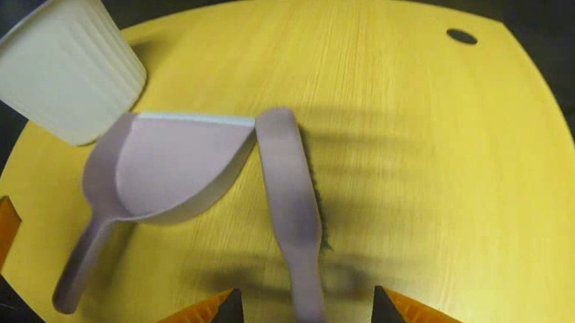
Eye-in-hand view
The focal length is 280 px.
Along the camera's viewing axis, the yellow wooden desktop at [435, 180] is 198 millimetres out.
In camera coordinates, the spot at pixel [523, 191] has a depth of 177 millimetres.
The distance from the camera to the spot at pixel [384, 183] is 205 millimetres.
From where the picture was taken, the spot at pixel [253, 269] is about 189 millimetres away.
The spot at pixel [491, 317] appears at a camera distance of 133 millimetres.
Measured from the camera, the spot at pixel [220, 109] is 270 millimetres away.
